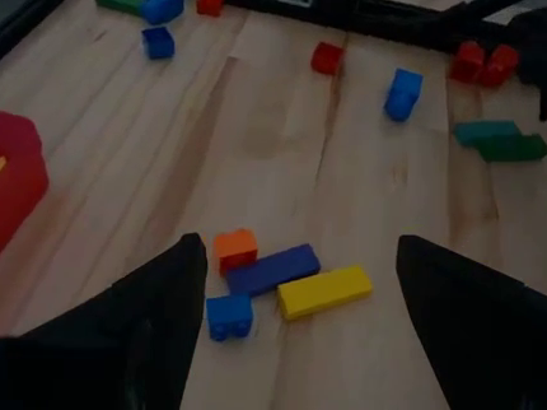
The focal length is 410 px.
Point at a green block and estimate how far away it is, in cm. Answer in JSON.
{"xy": [519, 148], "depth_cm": 45.9}
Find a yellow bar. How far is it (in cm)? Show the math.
Location: (311, 294)
Edges: (280, 304), (367, 277)
Size in pixels = sqrt((367 - 280)**2 + (304 - 277)**2) = 91 px
Actual size ~ 7.6 cm
Distance = focal length * actual size / size in pixels = 410 * 7.6 / 91 = 34.2 cm
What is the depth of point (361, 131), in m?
0.463
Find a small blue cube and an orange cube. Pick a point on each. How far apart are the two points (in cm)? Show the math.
Small blue cube: at (229, 310), depth ~ 29.4 cm
Orange cube: at (234, 245), depth ~ 32.7 cm
Difference across the image ~ 4.2 cm
Depth difference = 32.7 - 29.4 = 3.3 cm
Straight-line distance = sqrt(difference across the image**2 + depth difference**2) = sqrt(4.2**2 + 3.3**2) = 5.3 cm
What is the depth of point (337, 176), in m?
0.421
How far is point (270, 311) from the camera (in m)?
0.329
